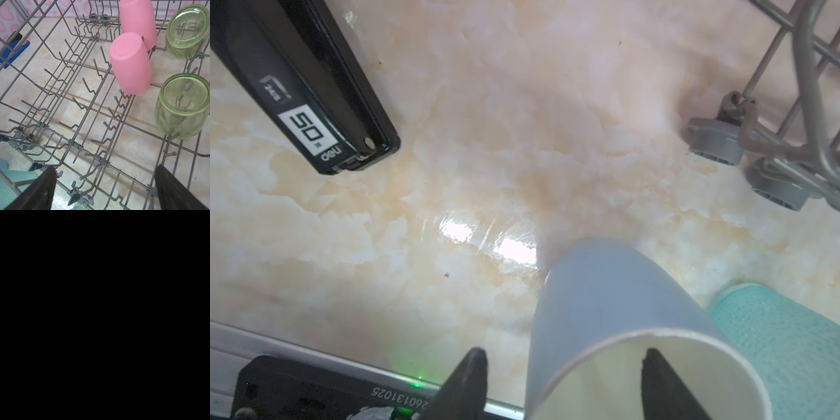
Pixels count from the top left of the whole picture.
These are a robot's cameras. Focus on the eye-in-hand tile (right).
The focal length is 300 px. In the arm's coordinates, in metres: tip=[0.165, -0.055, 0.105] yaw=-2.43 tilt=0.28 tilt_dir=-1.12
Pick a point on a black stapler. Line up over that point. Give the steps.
Black stapler: pixel (278, 39)
Where the gripper would land: (546, 247)
Offset right in the image ≈ -0.108 m
Offset up in the image ≈ 0.103 m
Image right, in the arm's axes = (cos(yaw), sin(yaw)) = (cos(-2.43), sin(-2.43)) = (-0.757, -0.653)
Image up, in the arm's axes = (-sin(yaw), cos(yaw)) = (0.653, -0.757)
Move = offset right × image right + offset up × image up = -0.108 × (-0.757, -0.653) + 0.103 × (0.653, -0.757) = (0.149, -0.007) m
New position = tip + move = (0.165, -0.055) + (0.149, -0.007) = (0.314, -0.062) m
Length of the move = √(0.149² + (-0.007)²) = 0.149 m
Lined up to begin with (within 0.02 m)? 0.149 ≥ 0.02, so no
